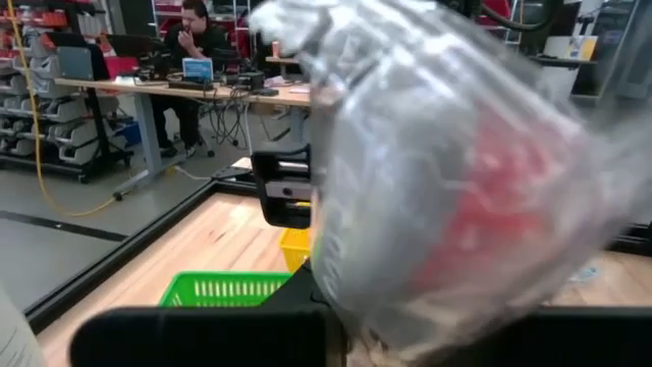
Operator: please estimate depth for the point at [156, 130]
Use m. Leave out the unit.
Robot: 2.68
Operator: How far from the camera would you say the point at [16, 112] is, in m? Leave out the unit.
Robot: 2.37
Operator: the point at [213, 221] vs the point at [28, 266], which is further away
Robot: point at [28, 266]
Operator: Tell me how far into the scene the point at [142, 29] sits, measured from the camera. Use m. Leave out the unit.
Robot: 4.34
